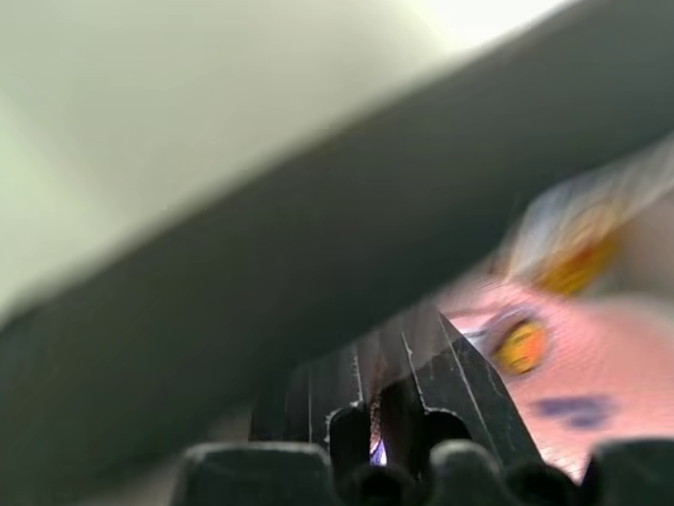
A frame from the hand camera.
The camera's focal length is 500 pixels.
<question>If you stretched a string from point x=338, y=381 straight to point x=297, y=437, how long would it be? I need it in centimeters.</question>
<answer>1.0</answer>
<question>What's the range from the camera to point x=433, y=418? I need it in centimeters.</question>
<answer>6.6</answer>
<question>Estimate how far from the lens point x=338, y=381 is. I need it in centimeters.</question>
<answer>7.0</answer>
<question>Tell me how far it is between point x=416, y=434 and point x=315, y=461. I need it in centimeters.</question>
<answer>1.6</answer>
